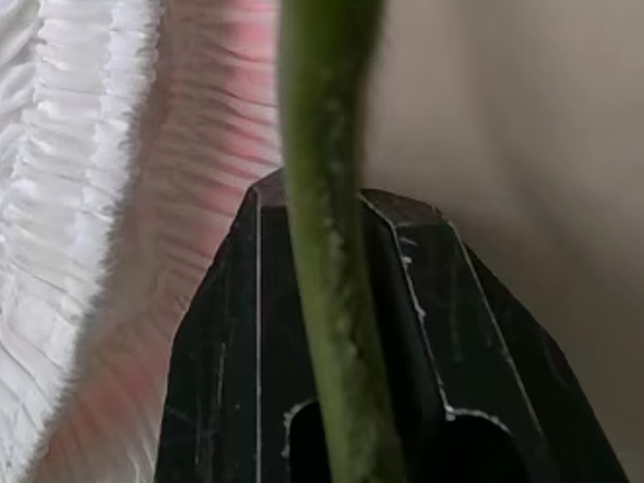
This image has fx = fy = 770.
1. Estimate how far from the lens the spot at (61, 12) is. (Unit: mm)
94
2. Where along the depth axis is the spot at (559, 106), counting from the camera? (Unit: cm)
8.2
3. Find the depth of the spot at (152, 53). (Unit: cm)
8.9
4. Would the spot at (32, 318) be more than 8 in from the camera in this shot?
no
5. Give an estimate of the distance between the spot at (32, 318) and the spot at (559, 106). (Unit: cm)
7.2
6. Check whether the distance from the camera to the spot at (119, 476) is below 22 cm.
yes
